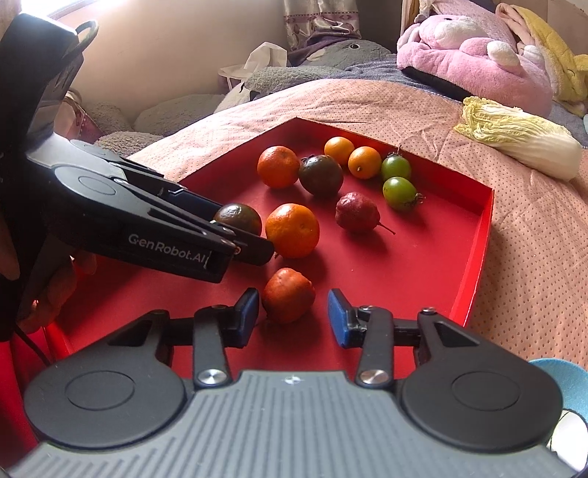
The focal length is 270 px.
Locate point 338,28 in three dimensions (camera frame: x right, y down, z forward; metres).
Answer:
(0.226, -1.012, 1.089)

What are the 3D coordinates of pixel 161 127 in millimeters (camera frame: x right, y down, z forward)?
(-495, -388, 902)

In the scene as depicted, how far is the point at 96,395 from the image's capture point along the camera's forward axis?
0.132ft

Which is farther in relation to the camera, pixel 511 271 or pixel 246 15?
pixel 246 15

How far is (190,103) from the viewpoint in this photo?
99.2cm

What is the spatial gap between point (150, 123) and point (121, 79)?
27.9 cm

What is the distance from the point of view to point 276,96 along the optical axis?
1.413ft

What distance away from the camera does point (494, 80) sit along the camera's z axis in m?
0.319

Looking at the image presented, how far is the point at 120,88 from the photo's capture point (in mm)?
874

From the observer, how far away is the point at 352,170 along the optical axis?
0.853 ft

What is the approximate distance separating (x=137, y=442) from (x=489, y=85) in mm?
549

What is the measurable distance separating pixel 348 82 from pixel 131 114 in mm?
976

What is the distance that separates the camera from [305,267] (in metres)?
0.199

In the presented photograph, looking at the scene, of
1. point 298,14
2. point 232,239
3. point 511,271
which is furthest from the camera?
point 298,14

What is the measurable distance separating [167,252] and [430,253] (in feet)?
0.612

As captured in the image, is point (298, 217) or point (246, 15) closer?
point (298, 217)

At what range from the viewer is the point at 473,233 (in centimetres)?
20.8

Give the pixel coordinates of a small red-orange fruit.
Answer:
[288,294]
